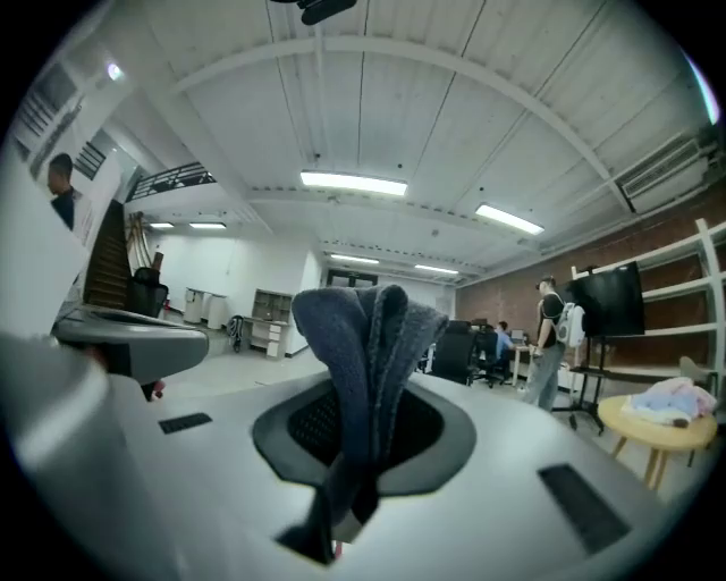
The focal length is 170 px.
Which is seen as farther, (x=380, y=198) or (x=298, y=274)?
(x=298, y=274)

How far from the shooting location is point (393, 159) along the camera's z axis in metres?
1.776

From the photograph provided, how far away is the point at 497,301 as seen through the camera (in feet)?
13.045

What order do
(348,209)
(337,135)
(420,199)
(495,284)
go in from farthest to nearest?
(495,284) → (348,209) → (420,199) → (337,135)

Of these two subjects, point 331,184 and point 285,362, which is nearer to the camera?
point 331,184

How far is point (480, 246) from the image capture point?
347.9cm

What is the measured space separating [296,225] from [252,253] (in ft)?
4.127

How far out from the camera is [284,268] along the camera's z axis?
355.5cm

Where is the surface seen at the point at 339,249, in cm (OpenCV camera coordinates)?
(-78.3, -100.2, 458.9)

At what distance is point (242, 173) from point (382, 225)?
8.823 ft

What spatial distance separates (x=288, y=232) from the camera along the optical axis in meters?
3.731

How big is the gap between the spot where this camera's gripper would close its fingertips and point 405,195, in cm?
275.3

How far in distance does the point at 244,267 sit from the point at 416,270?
452.6cm

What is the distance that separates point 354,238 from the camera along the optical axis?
13.651 feet

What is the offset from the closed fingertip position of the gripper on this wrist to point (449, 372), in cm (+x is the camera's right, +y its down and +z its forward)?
(105.6, 107.2, 184.8)

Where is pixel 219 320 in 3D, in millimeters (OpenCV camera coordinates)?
(-3303, 775, 3062)

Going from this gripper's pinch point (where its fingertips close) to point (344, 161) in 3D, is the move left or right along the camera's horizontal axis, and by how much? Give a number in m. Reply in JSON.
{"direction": "left", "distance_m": 0.300}

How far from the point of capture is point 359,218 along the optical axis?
3.207 meters

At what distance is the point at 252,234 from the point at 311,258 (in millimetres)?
1621

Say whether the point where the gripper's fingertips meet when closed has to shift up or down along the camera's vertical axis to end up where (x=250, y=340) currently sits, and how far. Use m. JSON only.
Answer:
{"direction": "down", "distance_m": 1.137}

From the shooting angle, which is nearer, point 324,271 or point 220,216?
point 220,216

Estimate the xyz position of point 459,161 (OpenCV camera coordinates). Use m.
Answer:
(1.067, -1.447, 1.602)

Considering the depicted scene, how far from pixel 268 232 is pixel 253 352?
274.8cm

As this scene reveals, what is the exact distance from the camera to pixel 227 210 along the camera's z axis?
3.051 metres

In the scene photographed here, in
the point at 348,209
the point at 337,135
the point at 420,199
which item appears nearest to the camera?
the point at 337,135

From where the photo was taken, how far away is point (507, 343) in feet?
8.893

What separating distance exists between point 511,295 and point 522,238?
171.8 centimetres
